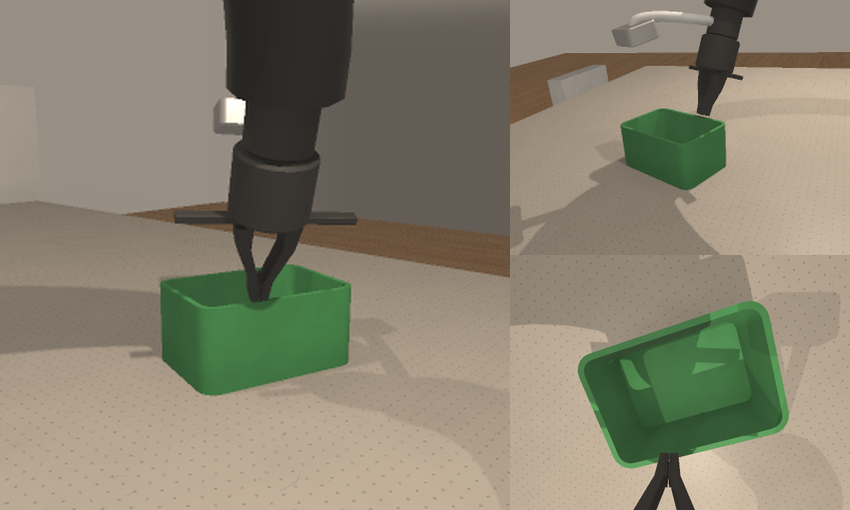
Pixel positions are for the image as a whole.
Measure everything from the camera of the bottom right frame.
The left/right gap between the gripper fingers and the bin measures 0.6 in right.
